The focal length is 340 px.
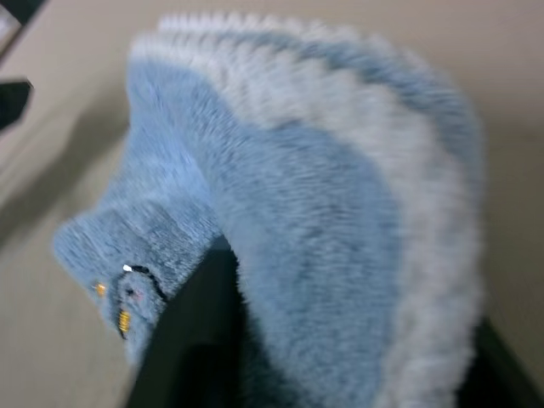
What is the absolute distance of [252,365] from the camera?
6.1cm

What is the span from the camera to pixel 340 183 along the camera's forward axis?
63 mm

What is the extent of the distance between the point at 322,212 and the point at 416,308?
0.082ft

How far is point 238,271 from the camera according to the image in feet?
0.219

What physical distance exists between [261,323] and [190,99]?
0.195ft

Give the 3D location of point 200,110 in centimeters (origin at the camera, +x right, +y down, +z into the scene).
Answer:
(-1.7, -2.4, 8.5)

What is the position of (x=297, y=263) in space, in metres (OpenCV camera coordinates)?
(0.005, 0.011, 0.062)

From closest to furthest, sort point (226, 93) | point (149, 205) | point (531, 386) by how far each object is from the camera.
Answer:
1. point (531, 386)
2. point (226, 93)
3. point (149, 205)

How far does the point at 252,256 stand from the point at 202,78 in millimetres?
49

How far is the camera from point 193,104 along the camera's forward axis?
0.287 ft

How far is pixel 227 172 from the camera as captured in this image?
0.074 metres

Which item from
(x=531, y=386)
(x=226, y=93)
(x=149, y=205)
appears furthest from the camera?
(x=149, y=205)

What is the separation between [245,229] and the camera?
0.226ft

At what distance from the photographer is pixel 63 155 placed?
22.7 centimetres

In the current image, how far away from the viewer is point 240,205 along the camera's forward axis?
0.070 metres

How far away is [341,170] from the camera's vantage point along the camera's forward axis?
0.063m

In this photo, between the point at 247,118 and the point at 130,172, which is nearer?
the point at 247,118

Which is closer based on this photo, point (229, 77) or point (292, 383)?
point (292, 383)

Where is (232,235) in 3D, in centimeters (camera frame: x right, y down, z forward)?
(-0.7, 0.7, 7.0)

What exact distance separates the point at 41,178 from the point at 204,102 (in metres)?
0.200
